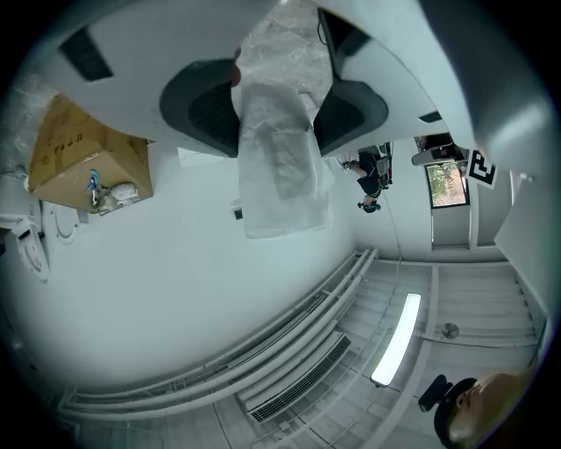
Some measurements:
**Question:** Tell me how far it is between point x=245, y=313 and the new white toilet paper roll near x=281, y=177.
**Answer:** about 1.79 m

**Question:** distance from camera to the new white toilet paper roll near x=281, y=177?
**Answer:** about 0.09 m

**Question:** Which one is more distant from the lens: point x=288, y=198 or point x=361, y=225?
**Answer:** point x=361, y=225

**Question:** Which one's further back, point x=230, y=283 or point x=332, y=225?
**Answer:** point x=332, y=225

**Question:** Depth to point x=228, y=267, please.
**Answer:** about 1.37 m

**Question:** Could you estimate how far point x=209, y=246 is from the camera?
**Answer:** about 1.28 m

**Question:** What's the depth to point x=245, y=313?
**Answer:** about 1.42 m

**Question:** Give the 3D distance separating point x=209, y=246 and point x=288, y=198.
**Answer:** about 1.42 m

